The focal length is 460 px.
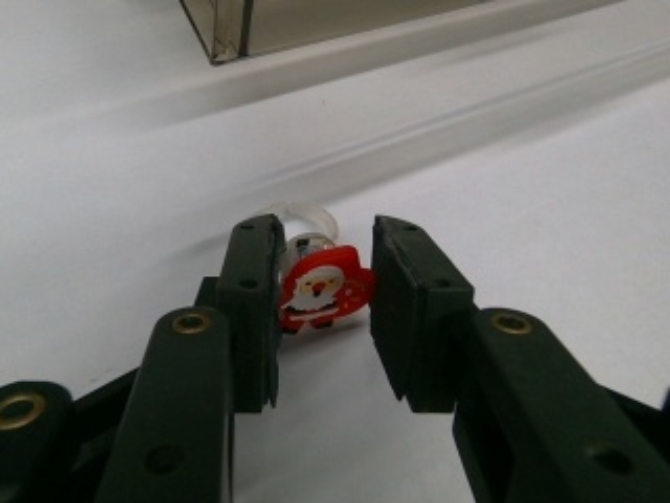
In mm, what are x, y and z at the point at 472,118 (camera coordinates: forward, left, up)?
(153, -44, 43)

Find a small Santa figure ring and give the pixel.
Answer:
(323, 288)

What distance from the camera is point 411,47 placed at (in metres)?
0.159

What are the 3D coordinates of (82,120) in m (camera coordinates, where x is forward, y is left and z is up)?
(0.120, 0.070, 0.036)

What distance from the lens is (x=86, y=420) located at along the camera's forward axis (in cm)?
6.5

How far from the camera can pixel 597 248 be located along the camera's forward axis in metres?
0.142

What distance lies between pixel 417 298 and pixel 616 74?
154 millimetres

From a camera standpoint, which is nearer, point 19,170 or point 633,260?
point 19,170

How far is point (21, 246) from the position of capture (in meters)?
0.102

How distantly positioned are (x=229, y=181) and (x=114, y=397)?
69mm

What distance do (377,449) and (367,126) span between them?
9.1 cm

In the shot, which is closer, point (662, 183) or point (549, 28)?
point (662, 183)

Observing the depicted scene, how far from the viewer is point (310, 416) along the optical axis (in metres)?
0.103

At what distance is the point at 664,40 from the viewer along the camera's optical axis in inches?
7.71

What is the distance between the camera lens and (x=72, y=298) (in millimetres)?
101

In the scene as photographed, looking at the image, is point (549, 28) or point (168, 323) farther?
point (549, 28)

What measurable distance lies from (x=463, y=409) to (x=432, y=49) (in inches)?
5.02

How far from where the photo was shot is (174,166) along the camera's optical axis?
12.1cm
